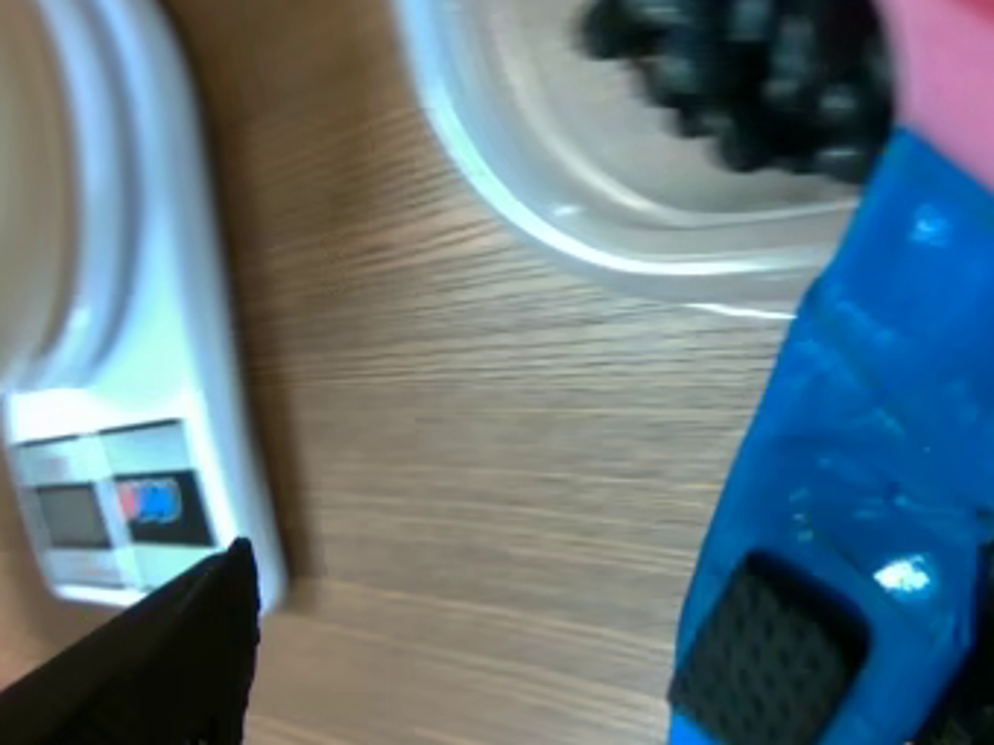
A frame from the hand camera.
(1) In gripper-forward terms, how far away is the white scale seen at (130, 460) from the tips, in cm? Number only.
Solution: 16.8
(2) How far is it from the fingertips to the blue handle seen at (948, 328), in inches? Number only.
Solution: 1.8
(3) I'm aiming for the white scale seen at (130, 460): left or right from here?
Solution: left
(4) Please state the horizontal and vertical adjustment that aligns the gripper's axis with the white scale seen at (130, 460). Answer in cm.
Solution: left 14.5 and down 10.8
